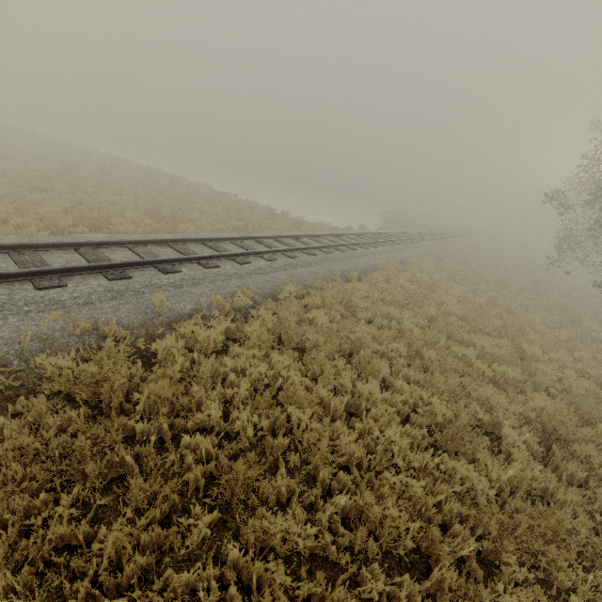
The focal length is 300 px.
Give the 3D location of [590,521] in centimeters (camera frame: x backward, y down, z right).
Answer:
(-411, 301, 395)

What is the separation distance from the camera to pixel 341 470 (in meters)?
4.09

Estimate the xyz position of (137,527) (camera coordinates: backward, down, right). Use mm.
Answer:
(-2910, 2187, -1578)

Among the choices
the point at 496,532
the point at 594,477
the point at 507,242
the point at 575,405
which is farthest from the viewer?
the point at 507,242

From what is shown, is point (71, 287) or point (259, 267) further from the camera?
point (259, 267)

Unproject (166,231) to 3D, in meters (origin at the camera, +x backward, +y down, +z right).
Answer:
(-12.01, -2.76, -5.38)

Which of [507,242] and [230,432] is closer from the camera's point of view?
[230,432]

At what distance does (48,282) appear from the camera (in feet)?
19.0

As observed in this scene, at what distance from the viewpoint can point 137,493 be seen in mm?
3328

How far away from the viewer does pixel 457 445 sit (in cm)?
496

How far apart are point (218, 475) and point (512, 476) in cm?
440

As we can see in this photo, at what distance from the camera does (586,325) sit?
1296cm

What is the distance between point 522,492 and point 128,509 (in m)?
5.29

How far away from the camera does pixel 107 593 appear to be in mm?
2623

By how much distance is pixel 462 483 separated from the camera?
4.68 m

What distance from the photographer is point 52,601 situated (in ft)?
8.53

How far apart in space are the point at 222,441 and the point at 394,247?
16.5 metres

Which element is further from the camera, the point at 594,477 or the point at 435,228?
the point at 435,228

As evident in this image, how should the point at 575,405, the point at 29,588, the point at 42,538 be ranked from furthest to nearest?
the point at 575,405, the point at 42,538, the point at 29,588

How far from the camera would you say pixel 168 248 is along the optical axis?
9.16 meters

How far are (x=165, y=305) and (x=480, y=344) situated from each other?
8.08 m
